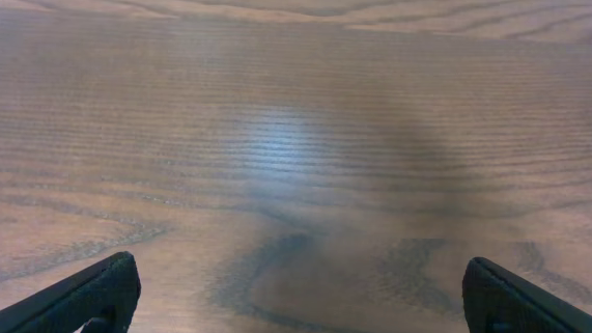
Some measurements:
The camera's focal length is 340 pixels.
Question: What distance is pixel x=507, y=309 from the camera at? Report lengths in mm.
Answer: 77 millimetres.

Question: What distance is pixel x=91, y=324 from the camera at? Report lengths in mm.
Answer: 83 millimetres.

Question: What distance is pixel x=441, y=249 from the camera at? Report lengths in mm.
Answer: 194 millimetres.

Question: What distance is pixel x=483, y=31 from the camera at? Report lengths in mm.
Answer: 290 millimetres.

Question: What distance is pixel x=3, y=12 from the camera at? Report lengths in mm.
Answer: 270 millimetres.

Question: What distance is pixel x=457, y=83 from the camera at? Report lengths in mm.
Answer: 258 millimetres.

